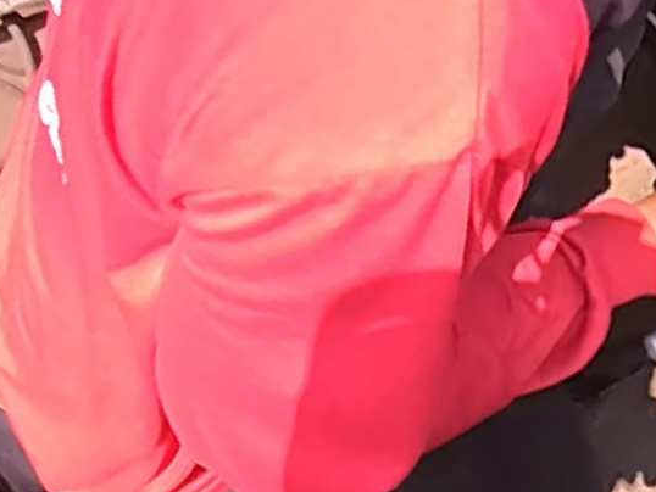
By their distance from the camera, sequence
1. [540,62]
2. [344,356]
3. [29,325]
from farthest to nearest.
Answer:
[29,325] → [344,356] → [540,62]

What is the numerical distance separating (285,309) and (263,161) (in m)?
0.063

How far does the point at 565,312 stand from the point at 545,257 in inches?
1.18

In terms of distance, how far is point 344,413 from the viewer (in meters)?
0.352

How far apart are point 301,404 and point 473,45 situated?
6.47 inches

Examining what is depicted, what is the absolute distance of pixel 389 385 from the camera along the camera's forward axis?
13.23 inches

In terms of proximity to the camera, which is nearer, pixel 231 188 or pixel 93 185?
pixel 231 188

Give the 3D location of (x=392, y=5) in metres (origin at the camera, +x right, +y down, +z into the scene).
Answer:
(0.017, -0.064, 0.248)

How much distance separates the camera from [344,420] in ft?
1.162

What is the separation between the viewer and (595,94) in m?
0.611

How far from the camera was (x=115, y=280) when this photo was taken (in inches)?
15.95

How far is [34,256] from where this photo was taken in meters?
0.522

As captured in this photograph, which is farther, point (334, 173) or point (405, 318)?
point (405, 318)

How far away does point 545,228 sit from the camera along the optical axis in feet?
1.582

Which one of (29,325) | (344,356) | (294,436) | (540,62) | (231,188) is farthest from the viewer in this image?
(29,325)

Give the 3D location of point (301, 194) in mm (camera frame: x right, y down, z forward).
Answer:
(-7, -15, 271)

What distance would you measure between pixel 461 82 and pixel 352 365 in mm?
123

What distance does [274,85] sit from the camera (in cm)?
26.6

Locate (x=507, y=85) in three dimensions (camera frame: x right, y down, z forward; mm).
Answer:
(49, -44, 252)

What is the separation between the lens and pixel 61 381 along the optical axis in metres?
0.551

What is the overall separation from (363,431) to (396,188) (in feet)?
0.412

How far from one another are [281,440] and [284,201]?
0.451 feet

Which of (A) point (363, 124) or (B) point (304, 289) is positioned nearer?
(A) point (363, 124)
